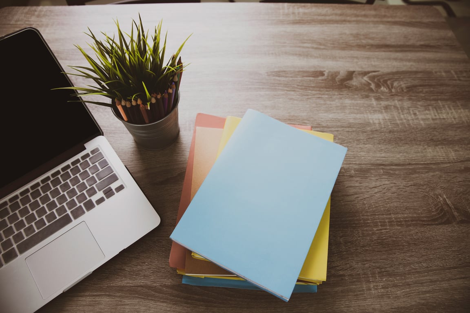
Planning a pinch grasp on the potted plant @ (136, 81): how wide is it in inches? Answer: 8.1 in
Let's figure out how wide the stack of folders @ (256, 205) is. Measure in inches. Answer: 9.4 in
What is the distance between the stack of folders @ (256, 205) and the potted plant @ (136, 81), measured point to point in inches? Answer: 10.2 in
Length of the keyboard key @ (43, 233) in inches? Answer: 3.9 in
